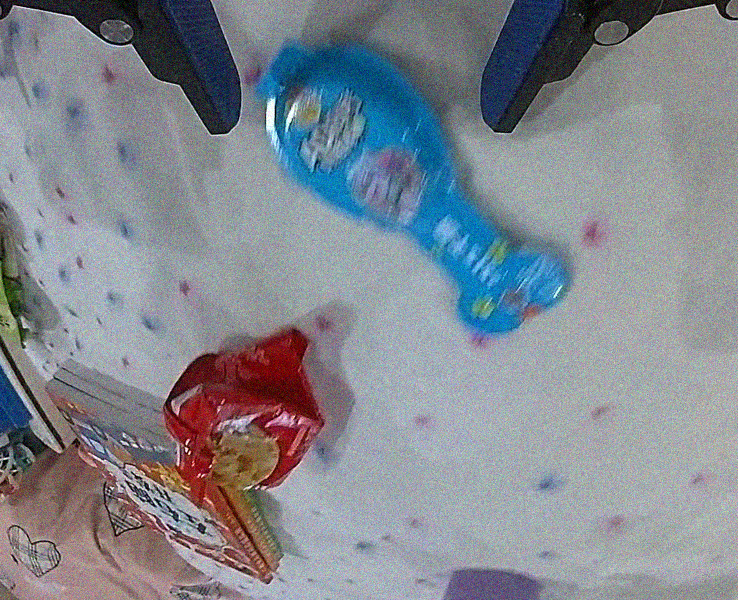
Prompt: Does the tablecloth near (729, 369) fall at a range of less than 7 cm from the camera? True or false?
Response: False

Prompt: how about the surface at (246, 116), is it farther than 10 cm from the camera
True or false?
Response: True

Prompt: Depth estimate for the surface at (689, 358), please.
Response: 13 cm

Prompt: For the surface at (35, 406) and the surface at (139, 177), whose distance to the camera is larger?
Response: The surface at (35, 406)

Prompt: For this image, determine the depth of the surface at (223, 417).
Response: 17 cm

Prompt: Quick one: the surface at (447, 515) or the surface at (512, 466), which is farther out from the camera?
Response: The surface at (447, 515)

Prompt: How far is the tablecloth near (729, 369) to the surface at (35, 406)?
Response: 144 cm

